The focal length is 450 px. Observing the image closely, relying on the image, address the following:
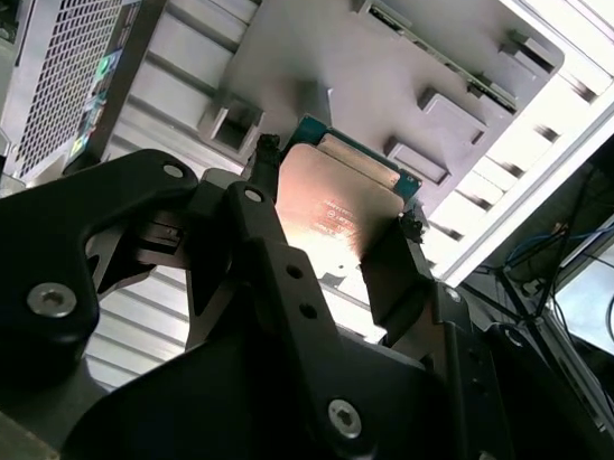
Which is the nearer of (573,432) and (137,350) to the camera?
(573,432)

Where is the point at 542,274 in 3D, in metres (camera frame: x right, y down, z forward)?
(0.771, 0.147, 1.461)

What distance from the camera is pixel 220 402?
6.4 centimetres

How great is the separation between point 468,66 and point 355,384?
13.08 inches

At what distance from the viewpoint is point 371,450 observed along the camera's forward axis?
6.0cm

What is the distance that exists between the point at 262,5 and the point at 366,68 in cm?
9.0

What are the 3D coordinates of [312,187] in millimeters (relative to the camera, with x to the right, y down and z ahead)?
(2, -13, 141)

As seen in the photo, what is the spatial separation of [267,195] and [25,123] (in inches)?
6.97

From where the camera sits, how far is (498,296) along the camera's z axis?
1.39m

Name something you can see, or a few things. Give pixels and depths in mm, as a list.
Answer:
- cpu (334,203): 144 mm

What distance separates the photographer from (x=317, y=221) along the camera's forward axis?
14.8cm

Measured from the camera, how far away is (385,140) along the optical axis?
1.226ft

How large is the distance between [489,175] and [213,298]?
359 mm

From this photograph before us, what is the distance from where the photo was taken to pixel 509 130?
0.38m

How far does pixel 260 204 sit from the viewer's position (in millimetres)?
107

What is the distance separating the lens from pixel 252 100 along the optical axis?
356 mm

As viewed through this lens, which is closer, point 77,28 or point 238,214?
point 238,214

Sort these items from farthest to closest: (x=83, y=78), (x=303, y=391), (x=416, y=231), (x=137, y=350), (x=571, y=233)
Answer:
(x=571, y=233)
(x=137, y=350)
(x=83, y=78)
(x=416, y=231)
(x=303, y=391)
